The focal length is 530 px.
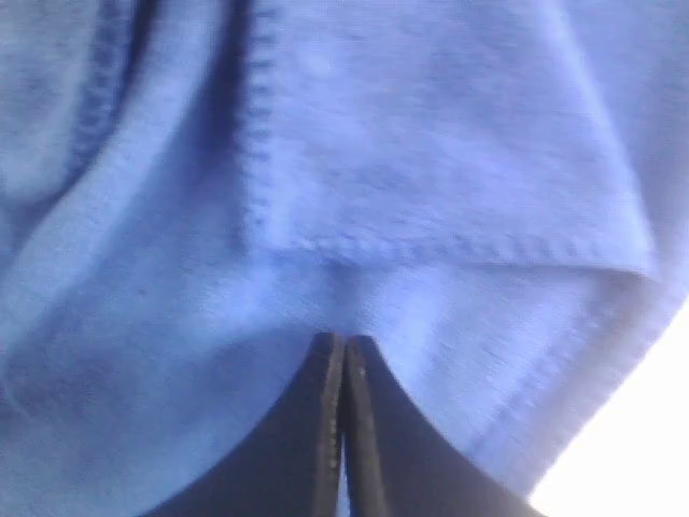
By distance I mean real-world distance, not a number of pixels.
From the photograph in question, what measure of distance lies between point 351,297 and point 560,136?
60mm

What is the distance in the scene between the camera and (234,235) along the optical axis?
124 millimetres

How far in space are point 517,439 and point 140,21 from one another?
0.130 metres

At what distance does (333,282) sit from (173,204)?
0.137ft

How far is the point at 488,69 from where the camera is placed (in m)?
0.118

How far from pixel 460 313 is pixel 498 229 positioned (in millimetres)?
24

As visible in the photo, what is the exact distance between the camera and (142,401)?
0.418 ft

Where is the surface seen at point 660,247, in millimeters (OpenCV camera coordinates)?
(73, 2, 123)

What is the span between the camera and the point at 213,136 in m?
0.121

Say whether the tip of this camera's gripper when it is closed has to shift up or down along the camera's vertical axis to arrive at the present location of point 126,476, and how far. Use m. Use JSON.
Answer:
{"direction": "down", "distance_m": 0.025}

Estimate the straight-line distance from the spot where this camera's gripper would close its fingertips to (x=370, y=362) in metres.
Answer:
0.021

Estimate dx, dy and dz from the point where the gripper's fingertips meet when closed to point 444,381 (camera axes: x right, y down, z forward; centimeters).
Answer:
(2.5, 0.3, 1.0)

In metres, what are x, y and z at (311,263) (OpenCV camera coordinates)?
(-0.008, 0.006, 0.126)

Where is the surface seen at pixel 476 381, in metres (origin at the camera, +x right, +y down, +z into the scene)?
(0.032, 0.035, 0.129)

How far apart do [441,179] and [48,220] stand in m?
0.087

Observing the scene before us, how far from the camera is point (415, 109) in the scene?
0.120 m

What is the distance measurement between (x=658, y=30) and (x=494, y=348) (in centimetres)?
8.0

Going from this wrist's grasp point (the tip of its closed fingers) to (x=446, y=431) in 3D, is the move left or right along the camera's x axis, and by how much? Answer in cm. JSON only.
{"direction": "right", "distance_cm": 2.6}

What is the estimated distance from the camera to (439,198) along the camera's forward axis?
0.119m

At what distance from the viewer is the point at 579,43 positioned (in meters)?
0.119

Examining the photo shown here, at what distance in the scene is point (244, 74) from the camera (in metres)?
0.116

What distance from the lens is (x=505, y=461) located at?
5.24 inches
